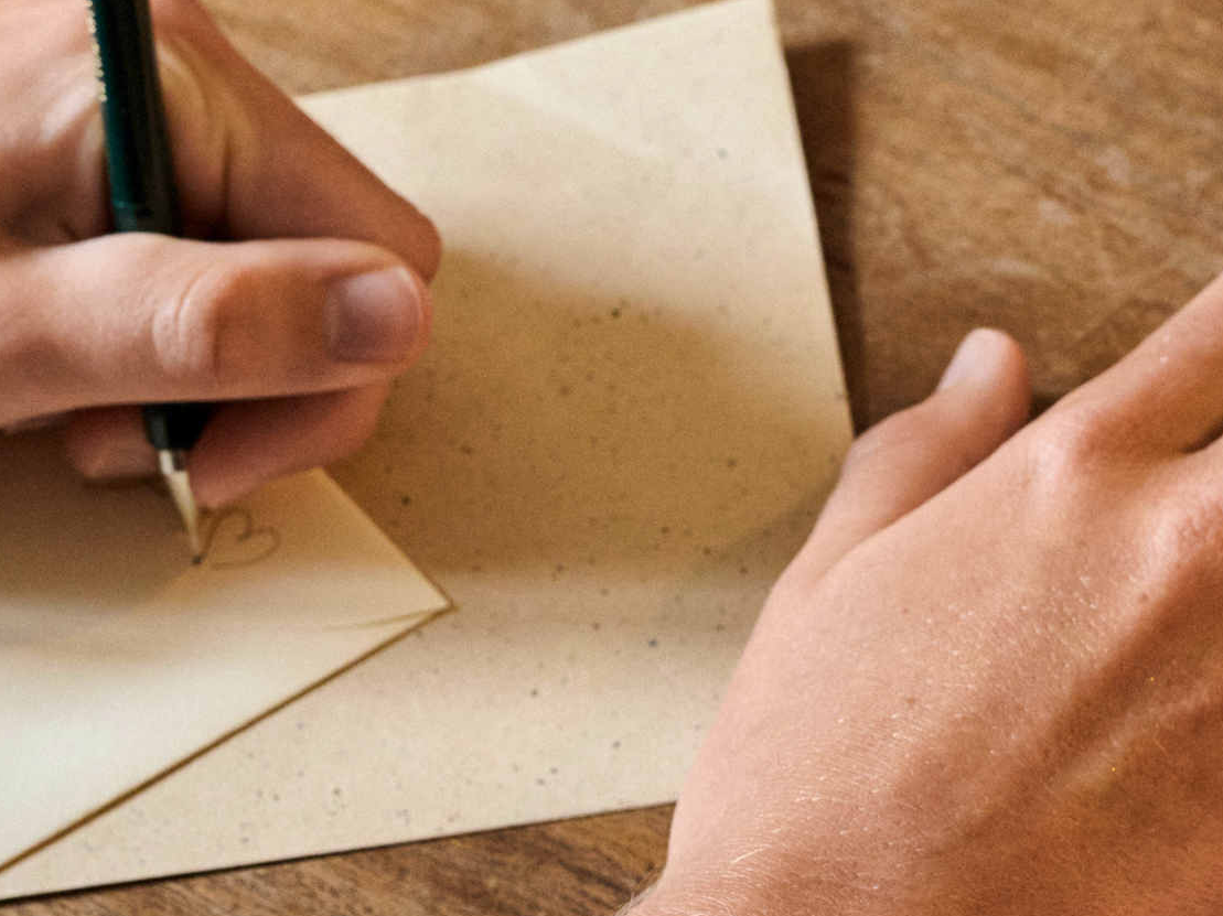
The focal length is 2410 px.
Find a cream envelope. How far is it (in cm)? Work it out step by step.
Pixel: (551, 454)
Opposite edges: (356, 846), (770, 1)
Span in the image = √((770 − 356)² + (846 − 1)²) = 941 px
Physical span ≈ 15.0 cm
Distance = focal length × physical span / span in the image = 2410 × 15.0 / 941 = 38.4 cm
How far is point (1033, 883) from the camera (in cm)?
32.7
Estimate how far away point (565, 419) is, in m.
0.389
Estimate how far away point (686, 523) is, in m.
0.377
